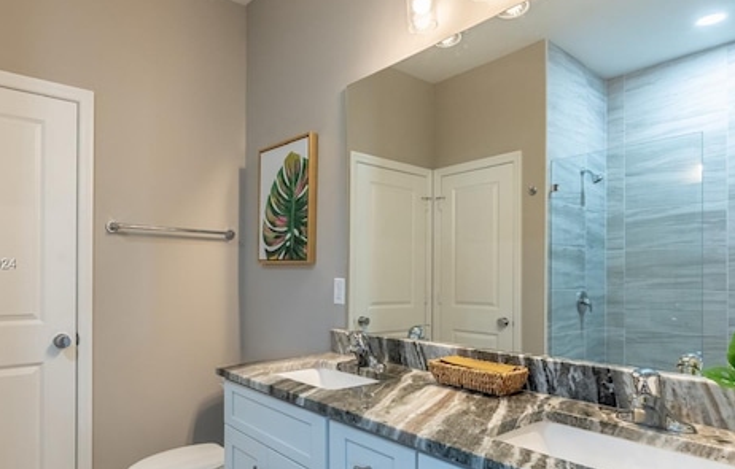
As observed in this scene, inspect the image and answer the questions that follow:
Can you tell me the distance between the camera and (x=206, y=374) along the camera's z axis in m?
2.49

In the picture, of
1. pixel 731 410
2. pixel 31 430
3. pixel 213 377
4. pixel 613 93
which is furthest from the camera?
pixel 213 377

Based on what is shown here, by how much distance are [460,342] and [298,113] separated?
4.53 ft

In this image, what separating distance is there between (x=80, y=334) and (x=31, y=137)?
0.92 m

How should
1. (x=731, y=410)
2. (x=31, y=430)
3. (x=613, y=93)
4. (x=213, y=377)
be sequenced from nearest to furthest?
(x=731, y=410) < (x=613, y=93) < (x=31, y=430) < (x=213, y=377)

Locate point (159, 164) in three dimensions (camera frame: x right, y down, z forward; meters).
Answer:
(-1.08, -0.36, 2.39)

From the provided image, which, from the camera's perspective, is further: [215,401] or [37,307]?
[215,401]

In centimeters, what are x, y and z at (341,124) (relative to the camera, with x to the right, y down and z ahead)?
(-13, -48, 214)

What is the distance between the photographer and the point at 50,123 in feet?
6.74

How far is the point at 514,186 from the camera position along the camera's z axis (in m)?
1.55

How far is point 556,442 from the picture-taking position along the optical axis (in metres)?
1.16

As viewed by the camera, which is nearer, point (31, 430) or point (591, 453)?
point (591, 453)

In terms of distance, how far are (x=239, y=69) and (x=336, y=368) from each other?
1862mm

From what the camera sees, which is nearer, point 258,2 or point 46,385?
point 46,385

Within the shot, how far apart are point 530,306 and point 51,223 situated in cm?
202

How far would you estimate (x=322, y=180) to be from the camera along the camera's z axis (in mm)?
2211

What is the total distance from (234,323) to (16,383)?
3.51 ft

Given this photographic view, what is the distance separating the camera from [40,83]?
2037 mm

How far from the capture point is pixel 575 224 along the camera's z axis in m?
1.42

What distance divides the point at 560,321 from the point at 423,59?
3.45 feet

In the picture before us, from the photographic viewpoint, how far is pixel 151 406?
2.28m

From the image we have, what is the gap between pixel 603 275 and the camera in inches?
53.2

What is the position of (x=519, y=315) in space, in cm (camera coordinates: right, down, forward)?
(47, 26, 152)
